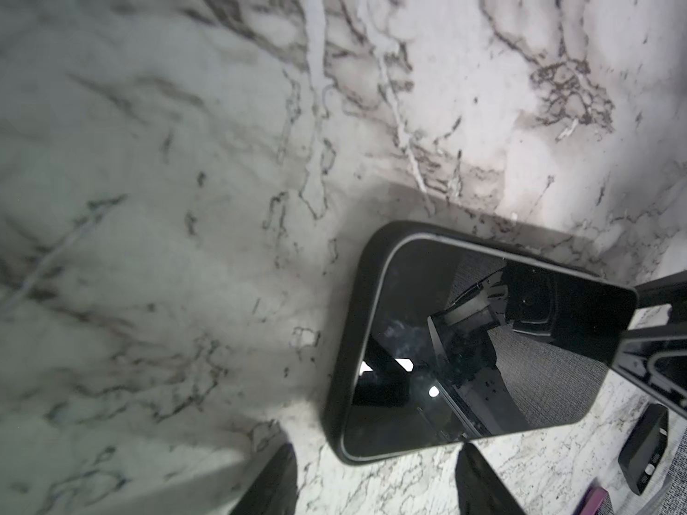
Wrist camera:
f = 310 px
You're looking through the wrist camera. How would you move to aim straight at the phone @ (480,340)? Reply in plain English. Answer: Slide 40 millimetres to the right and 21 millimetres up.
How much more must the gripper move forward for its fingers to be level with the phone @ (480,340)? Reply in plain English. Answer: 30 millimetres along the approach axis.
